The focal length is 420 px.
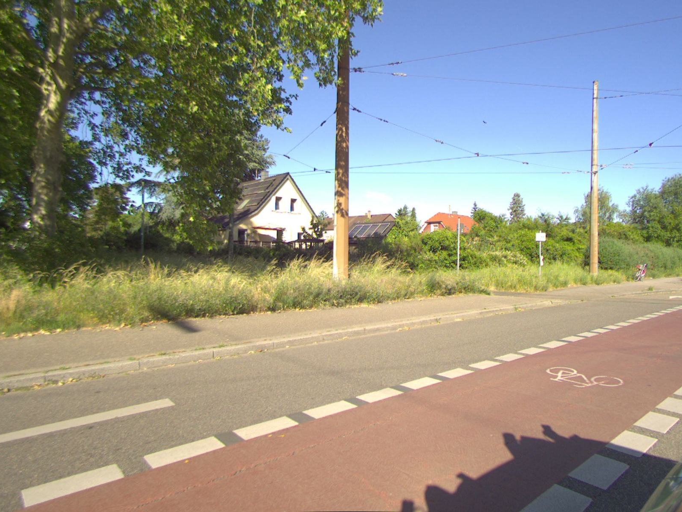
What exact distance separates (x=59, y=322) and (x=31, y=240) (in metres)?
3.60

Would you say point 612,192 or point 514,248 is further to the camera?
point 612,192

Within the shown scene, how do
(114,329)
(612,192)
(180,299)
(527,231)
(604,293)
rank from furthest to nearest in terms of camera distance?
(612,192) > (527,231) > (604,293) > (180,299) > (114,329)

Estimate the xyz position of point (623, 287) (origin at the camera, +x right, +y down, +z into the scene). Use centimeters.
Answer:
(1231, 133, 1810)

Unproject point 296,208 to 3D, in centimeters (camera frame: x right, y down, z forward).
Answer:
(-427, -439, 4062)

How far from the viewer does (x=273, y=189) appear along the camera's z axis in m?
38.5

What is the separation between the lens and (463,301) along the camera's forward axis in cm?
1199

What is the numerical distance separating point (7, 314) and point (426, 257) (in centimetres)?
1697

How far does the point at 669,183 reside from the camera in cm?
4615

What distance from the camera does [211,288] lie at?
8.96 metres

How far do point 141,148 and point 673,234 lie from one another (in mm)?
49223

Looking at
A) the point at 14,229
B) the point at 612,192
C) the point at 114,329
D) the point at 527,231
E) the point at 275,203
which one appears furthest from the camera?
the point at 612,192

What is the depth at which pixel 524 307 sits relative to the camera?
11917 mm

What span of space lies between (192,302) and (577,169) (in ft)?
70.9

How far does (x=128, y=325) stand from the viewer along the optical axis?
24.8 ft

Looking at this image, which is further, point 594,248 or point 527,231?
point 527,231

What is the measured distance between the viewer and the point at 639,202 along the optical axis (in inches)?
1826

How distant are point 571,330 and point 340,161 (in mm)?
7542

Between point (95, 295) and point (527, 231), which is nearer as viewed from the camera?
point (95, 295)

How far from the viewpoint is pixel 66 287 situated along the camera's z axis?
815 centimetres

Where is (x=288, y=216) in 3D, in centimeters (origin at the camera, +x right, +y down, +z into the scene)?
(-489, -359, 3979)

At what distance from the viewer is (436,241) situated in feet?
71.2

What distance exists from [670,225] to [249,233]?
42.2 metres
